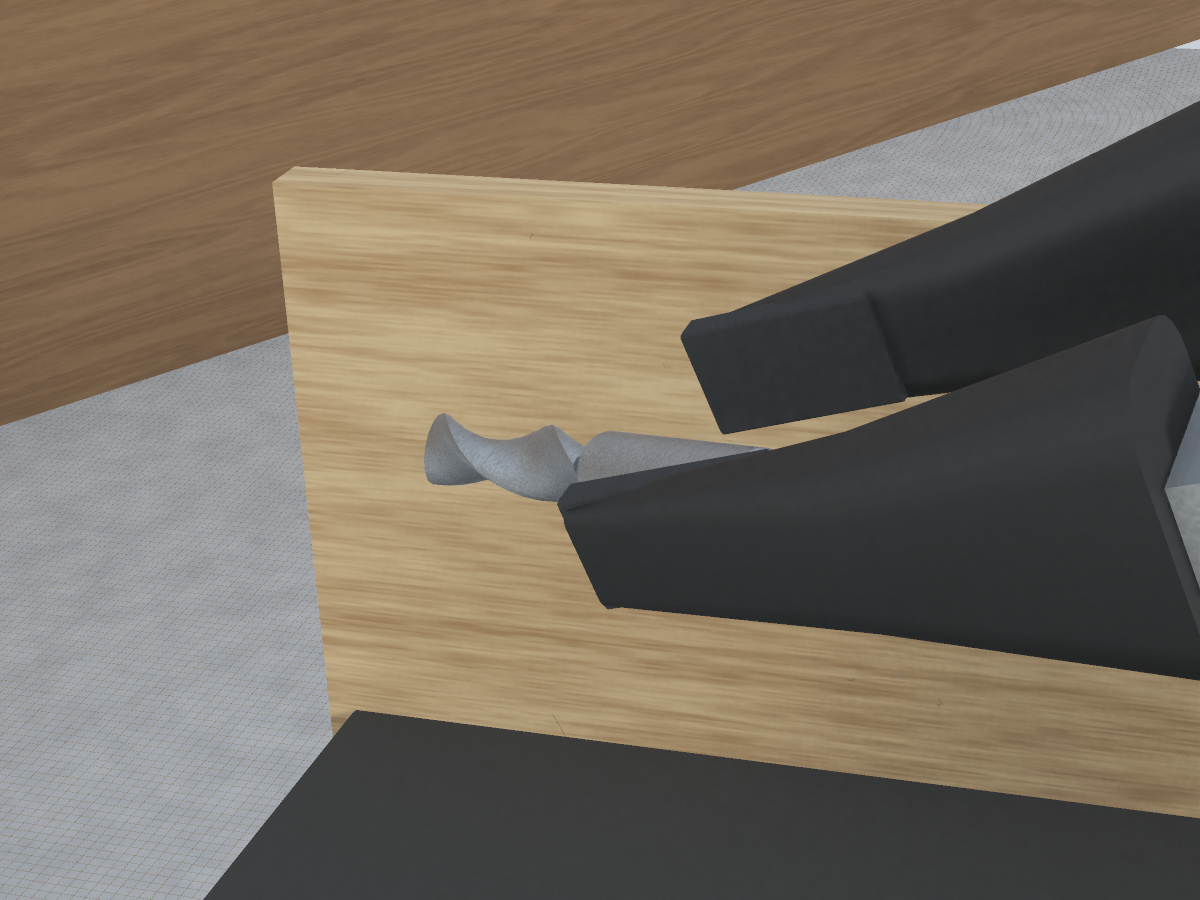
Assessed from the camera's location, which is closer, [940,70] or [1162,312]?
[1162,312]

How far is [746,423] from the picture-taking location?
0.402 m

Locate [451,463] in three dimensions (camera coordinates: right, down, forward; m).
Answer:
(-0.026, 0.002, 0.418)

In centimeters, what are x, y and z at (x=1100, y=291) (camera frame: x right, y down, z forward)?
(7.6, -2.4, 36.6)

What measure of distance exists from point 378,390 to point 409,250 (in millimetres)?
61

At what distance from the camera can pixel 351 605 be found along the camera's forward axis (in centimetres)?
97.5

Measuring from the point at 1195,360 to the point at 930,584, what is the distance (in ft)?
0.248

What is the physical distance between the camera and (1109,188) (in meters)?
0.360

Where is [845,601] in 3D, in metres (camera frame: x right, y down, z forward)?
(0.033, 0.021, 0.327)

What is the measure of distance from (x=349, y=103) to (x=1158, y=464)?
321.6 centimetres

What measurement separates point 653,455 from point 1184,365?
0.091m

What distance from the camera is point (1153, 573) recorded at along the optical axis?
29.4cm

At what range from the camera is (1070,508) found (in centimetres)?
29.6

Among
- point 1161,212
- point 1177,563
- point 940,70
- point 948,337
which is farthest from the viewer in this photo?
point 940,70

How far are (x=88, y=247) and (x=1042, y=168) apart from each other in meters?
1.644

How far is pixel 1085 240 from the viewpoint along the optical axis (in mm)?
362

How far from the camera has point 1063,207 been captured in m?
0.364

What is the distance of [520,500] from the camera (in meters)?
0.929

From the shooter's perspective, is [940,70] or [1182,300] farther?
[940,70]

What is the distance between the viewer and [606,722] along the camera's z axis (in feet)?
3.145

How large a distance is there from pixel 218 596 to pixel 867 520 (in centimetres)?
247.2

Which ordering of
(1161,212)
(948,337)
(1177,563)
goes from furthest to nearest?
1. (948,337)
2. (1161,212)
3. (1177,563)

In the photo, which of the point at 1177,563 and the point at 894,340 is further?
the point at 894,340
